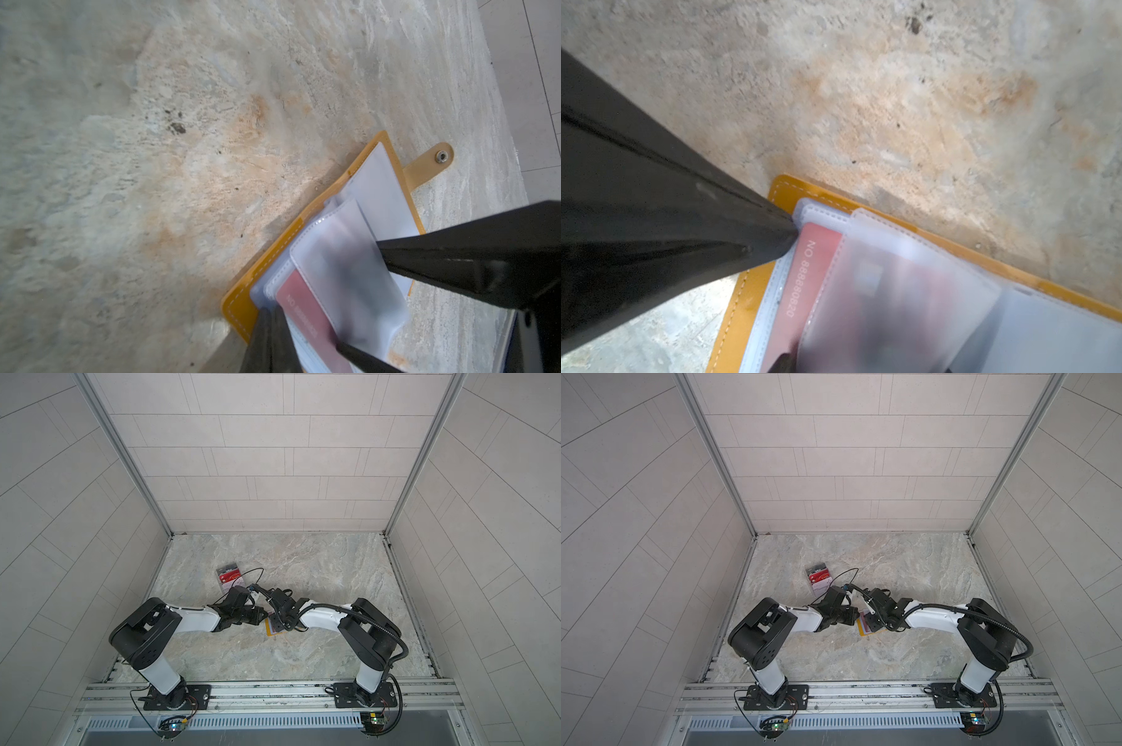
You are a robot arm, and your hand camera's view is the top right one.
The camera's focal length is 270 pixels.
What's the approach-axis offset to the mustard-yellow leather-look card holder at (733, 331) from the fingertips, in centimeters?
1.7
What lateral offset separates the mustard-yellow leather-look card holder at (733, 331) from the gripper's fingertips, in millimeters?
48 left
